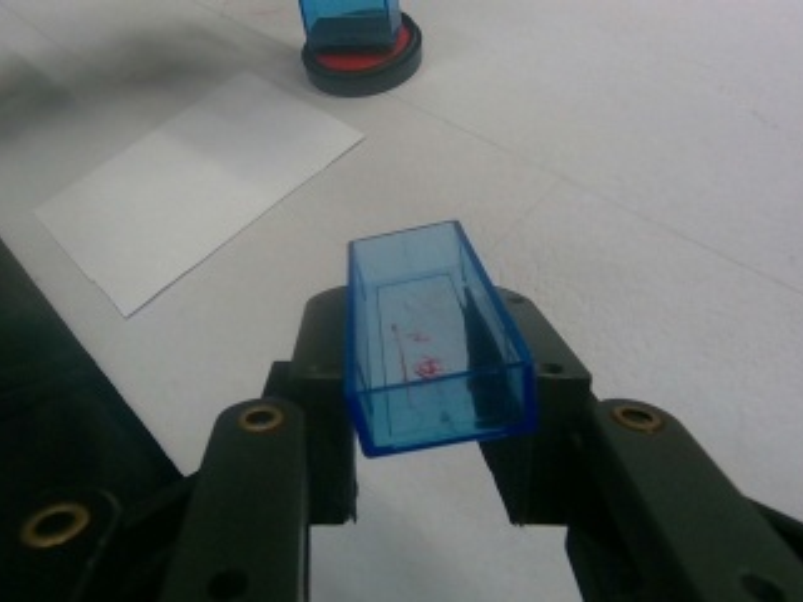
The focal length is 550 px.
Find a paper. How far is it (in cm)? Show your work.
Location: (146, 216)
Edge pixels: (81, 264), (297, 100)
Apparent span = sqrt((297 - 81)**2 + (264 - 100)**2) = 271 px
Actual span ~ 14.4 cm
Depth = focal length * actual span / apparent span = 550 * 14.4 / 271 = 29.2 cm
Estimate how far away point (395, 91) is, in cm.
30.0
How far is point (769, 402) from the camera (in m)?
0.18
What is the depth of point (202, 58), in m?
0.35
